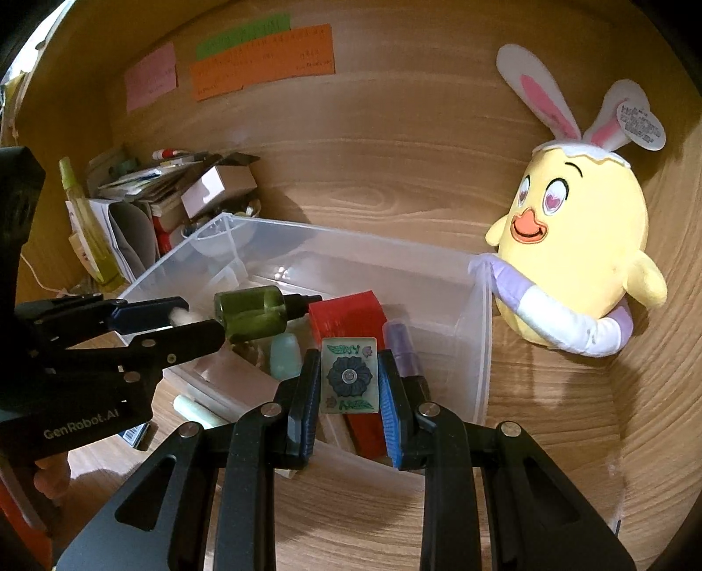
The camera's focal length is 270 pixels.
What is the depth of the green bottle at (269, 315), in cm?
21.5
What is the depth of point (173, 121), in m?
0.29
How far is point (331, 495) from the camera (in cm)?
13.1
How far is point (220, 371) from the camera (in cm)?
18.0
